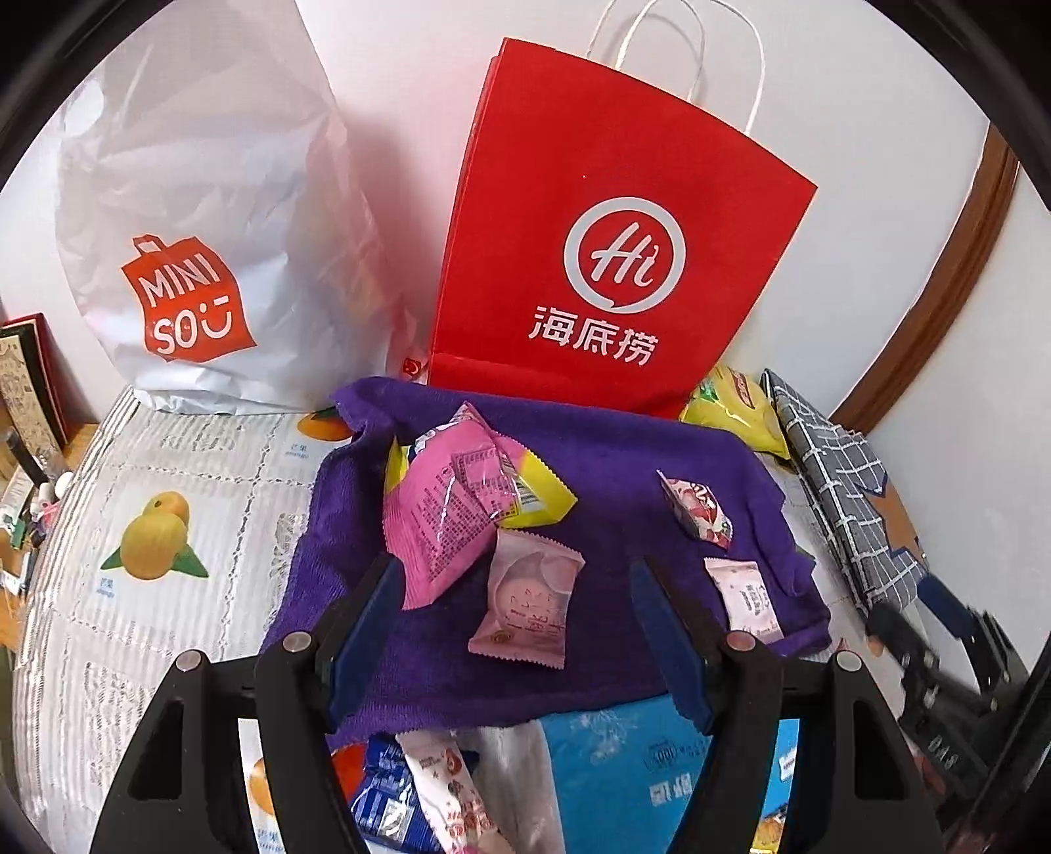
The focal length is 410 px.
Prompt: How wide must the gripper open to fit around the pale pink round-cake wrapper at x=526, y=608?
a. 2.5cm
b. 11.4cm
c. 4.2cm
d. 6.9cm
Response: c

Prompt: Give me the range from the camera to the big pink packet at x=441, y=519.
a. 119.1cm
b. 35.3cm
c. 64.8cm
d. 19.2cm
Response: d

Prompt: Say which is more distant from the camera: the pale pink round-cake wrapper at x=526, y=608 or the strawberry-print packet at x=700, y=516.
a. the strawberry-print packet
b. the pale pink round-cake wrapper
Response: a

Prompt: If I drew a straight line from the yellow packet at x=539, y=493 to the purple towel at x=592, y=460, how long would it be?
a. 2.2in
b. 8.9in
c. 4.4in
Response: c

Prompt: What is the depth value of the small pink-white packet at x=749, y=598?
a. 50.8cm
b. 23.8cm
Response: b

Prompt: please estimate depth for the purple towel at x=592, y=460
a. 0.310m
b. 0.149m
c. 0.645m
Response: a

